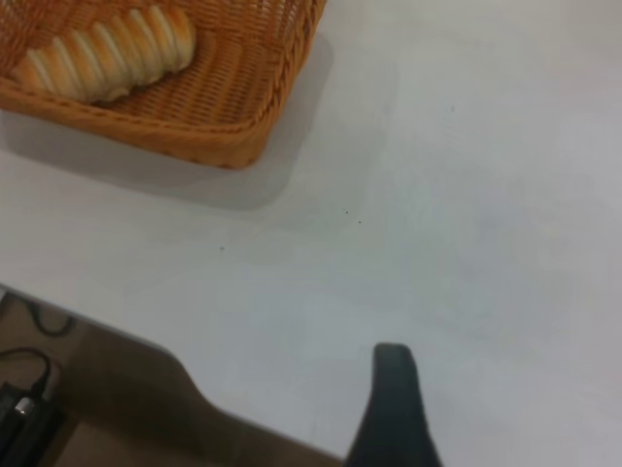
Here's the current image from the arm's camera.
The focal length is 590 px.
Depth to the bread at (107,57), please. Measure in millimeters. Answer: Approx. 463mm.
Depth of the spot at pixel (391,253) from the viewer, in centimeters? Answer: Approx. 46.2cm.
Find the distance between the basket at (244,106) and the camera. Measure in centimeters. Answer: Approx. 50.4cm.
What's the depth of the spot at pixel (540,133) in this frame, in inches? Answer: Approx. 20.1in.
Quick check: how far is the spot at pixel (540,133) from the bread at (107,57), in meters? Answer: Approx. 0.363m.
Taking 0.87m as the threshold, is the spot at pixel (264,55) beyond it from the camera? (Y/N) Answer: N.
